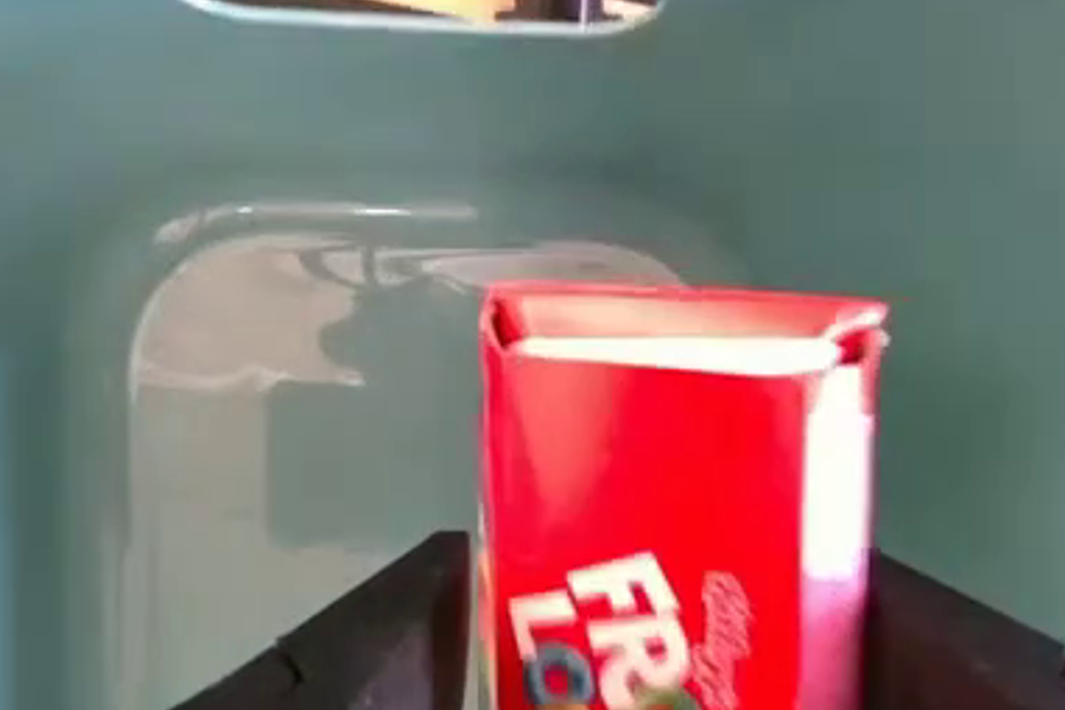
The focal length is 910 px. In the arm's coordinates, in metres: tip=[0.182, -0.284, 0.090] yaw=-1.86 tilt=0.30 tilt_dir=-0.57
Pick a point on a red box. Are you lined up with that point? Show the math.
Red box: at (666, 593)
Where the gripper would land: (651, 573)
Offset right in the image ≈ -0.005 m
Offset up in the image ≈ 0.005 m (measured parallel to the ground, though from here the point appears below the landing spot)
Image right, in the arm's axes = (cos(yaw), sin(yaw)) = (cos(-1.86), sin(-1.86)) = (-0.285, -0.958)
Image up, in the arm's axes = (-sin(yaw), cos(yaw)) = (0.958, -0.285)
Move = offset right × image right + offset up × image up = -0.005 × (-0.285, -0.958) + 0.005 × (0.958, -0.285) = (0.006, 0.003) m
Target = tip + move = (0.182, -0.284) + (0.006, 0.003) = (0.188, -0.281) m
Length of the move = √(0.006² + 0.003²) = 0.007 m
Lined up (within 0.02 m)? 0.007 < 0.02, so yes
